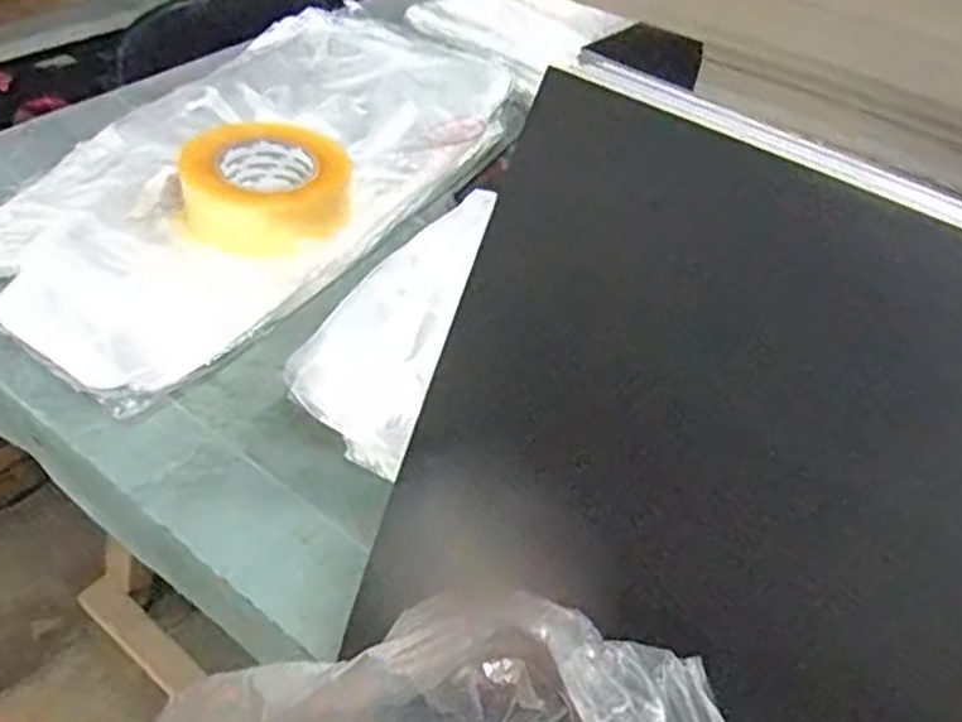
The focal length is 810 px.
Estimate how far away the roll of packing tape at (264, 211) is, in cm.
66.4
